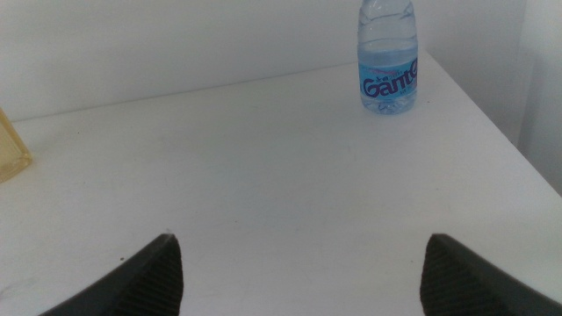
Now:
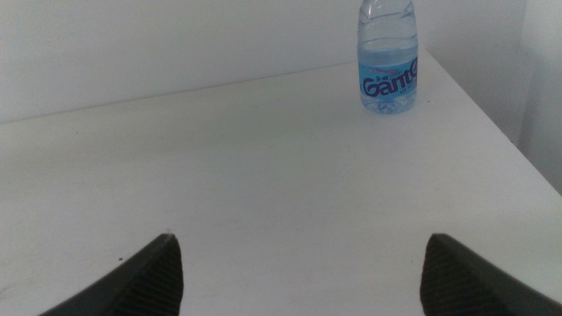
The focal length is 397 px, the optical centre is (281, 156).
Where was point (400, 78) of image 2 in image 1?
[400, 79]
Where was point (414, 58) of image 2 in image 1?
[414, 58]
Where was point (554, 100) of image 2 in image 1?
[554, 100]
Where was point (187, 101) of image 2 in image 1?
[187, 101]
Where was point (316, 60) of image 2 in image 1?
[316, 60]
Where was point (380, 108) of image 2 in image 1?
[380, 109]
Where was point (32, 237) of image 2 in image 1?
[33, 237]
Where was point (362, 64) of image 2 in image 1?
[362, 65]
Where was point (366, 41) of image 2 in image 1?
[366, 42]
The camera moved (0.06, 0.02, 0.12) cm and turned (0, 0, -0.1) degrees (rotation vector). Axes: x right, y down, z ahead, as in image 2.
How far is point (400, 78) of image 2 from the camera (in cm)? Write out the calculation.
In image 1: (400, 79)
Lens distortion: small
With the camera's turn undone = (400, 79) rotated by (0, 0, 0.1) degrees = (400, 79)
Parallax in y = 79 − 78 = 1 px, too small to triangulate
Estimated depth ≈ 43.6 cm
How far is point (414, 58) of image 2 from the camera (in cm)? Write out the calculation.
In image 1: (414, 58)
Lens distortion: small
With the camera's turn undone = (414, 58) rotated by (0, 0, 0.1) degrees = (414, 58)
Parallax in x = 414 − 414 = 0 px, too small to triangulate
Estimated depth ≈ 43.7 cm
